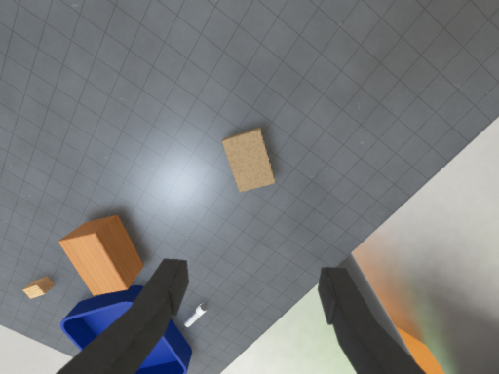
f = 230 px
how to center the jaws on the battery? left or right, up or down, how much 100 mm left, 261 mm down.
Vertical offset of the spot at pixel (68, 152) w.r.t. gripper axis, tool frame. 8 mm up.
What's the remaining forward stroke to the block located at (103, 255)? About 146 mm.
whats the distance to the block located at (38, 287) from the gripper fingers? About 441 mm.
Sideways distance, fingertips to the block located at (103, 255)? 199 mm left.
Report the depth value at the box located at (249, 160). About 272 mm.
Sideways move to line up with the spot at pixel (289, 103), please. 37 mm right.
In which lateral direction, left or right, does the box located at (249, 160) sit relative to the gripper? Left.
